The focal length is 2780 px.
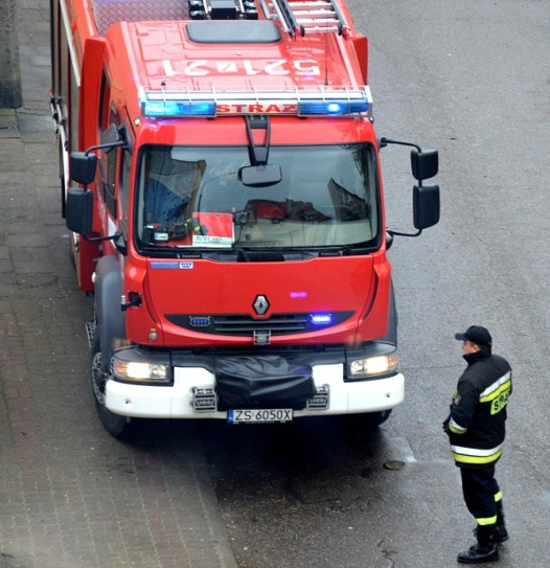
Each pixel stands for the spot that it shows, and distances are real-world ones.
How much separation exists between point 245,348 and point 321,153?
1.60 m

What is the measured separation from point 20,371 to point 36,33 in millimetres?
14473

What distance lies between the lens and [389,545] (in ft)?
62.9

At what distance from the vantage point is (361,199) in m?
19.6

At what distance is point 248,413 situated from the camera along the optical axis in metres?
19.6

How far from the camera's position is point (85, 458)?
68.5 ft

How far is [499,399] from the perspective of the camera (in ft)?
60.4

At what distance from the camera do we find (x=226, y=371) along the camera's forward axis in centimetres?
1930

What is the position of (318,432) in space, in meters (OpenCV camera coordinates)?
(0.34, 1.17, 21.99)

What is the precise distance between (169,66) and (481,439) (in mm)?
3681

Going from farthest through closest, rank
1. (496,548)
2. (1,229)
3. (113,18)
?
(1,229) → (113,18) → (496,548)

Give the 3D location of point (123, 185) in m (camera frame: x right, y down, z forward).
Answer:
(-1.08, -0.71, 19.94)

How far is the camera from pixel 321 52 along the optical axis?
20.6m

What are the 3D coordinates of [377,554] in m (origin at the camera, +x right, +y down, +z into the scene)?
(0.70, 1.85, 18.94)

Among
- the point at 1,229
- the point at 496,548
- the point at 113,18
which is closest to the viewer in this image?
the point at 496,548

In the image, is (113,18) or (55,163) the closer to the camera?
(113,18)

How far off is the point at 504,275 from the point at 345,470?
5825mm

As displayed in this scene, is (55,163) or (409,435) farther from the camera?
(55,163)

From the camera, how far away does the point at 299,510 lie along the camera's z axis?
19928 mm

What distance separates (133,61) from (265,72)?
40.2 inches

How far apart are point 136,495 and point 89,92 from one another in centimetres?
386

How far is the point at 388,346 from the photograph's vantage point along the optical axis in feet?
66.6
